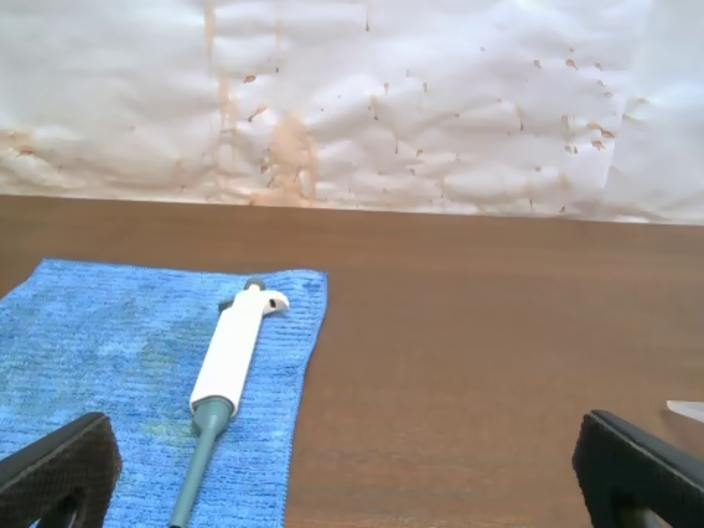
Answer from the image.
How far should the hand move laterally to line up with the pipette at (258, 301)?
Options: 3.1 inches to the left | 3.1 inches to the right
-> 3.1 inches to the left
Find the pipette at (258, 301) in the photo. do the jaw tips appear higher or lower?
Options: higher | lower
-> lower
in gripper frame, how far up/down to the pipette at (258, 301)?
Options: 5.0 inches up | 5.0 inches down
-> 5.0 inches down
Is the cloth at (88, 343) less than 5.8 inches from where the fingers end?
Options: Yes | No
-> No
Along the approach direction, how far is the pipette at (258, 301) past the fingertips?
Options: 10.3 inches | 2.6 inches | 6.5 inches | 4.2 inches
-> 10.3 inches
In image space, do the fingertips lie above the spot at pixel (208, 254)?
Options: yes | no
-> no
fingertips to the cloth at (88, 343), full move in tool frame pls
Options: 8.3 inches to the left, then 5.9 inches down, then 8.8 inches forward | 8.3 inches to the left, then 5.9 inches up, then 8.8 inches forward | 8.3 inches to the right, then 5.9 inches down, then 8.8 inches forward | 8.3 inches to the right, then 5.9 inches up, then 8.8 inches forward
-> 8.3 inches to the left, then 5.9 inches down, then 8.8 inches forward
